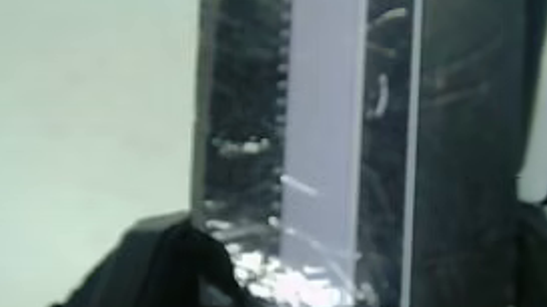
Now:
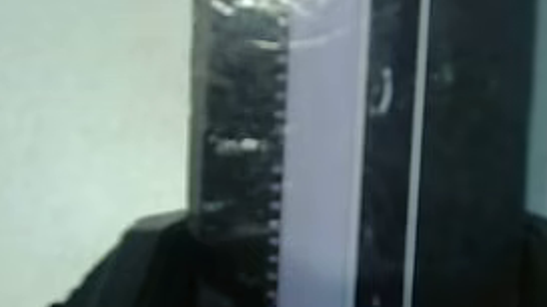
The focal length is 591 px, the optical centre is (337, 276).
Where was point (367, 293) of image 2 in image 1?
moved
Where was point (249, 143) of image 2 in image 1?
moved
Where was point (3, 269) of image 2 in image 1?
hidden
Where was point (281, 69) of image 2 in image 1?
moved
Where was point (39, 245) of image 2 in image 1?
hidden
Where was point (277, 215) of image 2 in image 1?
moved
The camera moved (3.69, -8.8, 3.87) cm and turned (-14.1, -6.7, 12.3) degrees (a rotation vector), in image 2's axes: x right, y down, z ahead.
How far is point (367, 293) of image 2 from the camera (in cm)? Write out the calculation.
Match in image 1: it moved, so can't triangulate
Depth by eye ≈ 8.7 cm
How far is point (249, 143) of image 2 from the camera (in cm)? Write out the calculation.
Match in image 1: it moved, so can't triangulate
Depth by eye ≈ 9.3 cm
